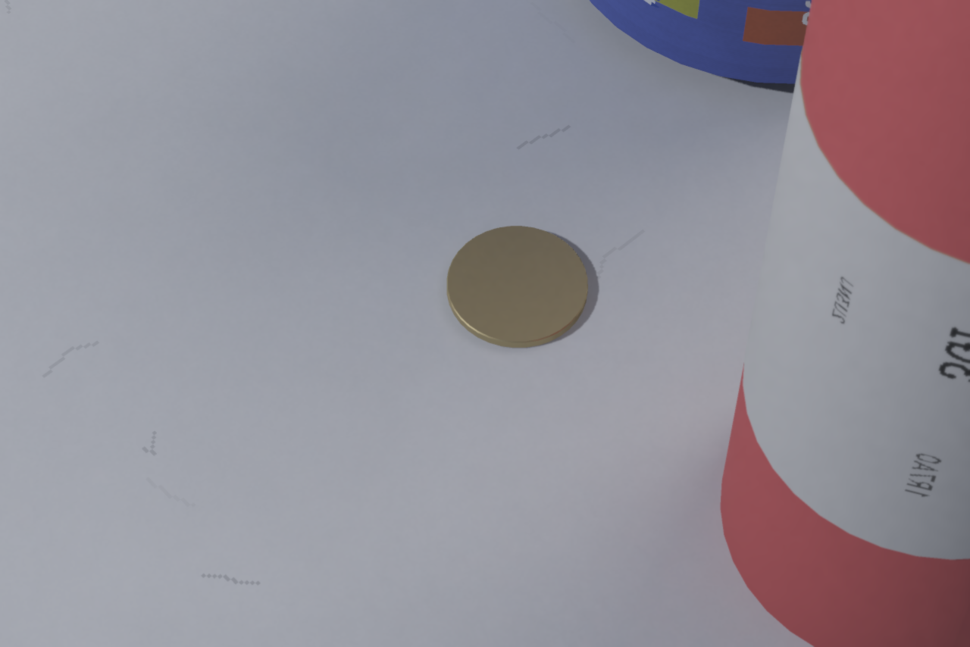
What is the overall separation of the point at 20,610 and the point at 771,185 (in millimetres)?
157

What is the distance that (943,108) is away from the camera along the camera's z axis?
28.7cm

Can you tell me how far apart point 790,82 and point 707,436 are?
76 millimetres

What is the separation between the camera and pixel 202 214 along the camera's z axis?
450mm

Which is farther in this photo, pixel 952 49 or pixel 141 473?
pixel 141 473

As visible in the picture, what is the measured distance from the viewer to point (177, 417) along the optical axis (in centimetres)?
42.6

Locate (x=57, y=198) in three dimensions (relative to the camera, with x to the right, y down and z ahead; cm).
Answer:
(-7.9, -2.3, 45.1)

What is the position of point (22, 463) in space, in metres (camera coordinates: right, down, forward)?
(-0.079, 0.024, 0.420)

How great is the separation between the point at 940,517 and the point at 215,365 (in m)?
0.14

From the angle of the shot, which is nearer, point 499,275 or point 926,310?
point 926,310

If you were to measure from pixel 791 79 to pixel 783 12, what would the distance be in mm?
19

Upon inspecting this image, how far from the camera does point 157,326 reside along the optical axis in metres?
0.44

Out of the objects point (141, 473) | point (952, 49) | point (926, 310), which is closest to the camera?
point (952, 49)

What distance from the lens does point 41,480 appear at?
1.374ft

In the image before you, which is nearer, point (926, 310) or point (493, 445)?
point (926, 310)

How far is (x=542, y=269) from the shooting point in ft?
1.45

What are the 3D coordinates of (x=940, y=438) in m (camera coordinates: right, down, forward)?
(0.063, 0.016, 0.339)

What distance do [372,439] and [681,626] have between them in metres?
0.06

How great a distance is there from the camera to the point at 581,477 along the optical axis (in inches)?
16.54

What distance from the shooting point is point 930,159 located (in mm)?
294

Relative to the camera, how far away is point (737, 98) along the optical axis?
18.34 inches

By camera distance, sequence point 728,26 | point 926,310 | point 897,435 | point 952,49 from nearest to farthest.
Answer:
point 952,49, point 926,310, point 897,435, point 728,26

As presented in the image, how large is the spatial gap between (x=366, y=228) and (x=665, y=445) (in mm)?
70
